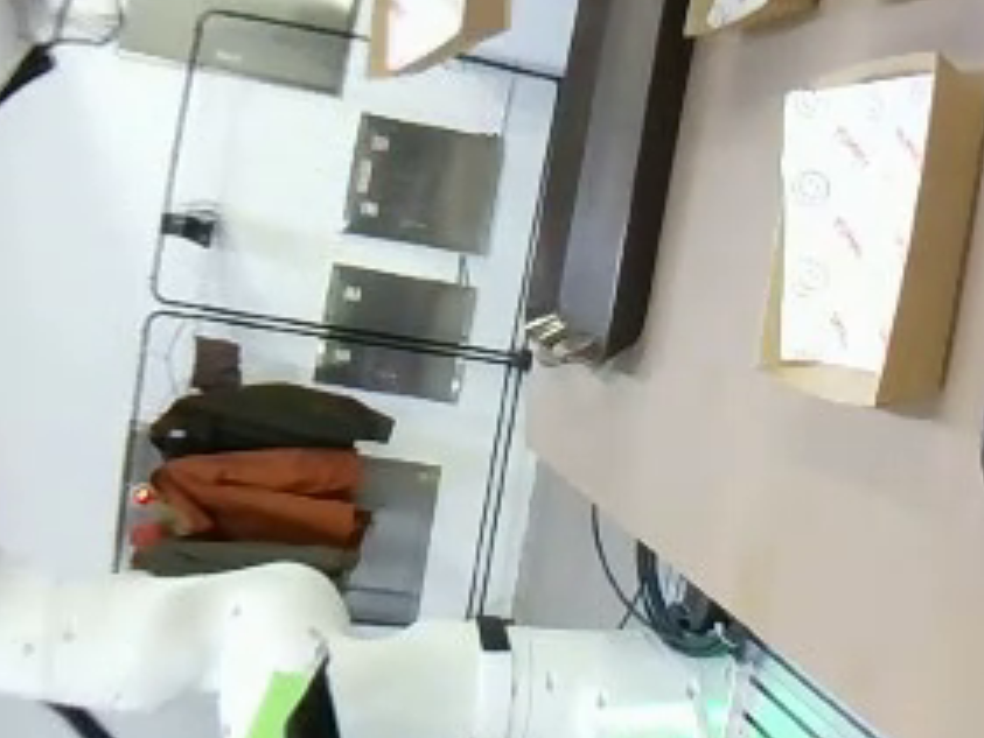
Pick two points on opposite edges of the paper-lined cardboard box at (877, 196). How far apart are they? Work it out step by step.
Real size ≈ 15.2 cm
Endpoints: (854, 405), (893, 61)
Size in the image = √((893 - 854)² + (405 - 61)²) = 346 px
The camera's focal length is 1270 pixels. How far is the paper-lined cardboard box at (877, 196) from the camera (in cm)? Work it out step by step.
Distance = focal length × real size / size in the image = 1270 × 15.2 / 346 = 55.8 cm
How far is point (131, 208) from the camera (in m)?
3.86
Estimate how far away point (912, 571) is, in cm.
50.7
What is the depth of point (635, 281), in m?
0.88
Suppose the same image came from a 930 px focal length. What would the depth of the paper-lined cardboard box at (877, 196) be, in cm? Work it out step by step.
Distance = focal length × real size / size in the image = 930 × 15.2 / 346 = 40.9 cm
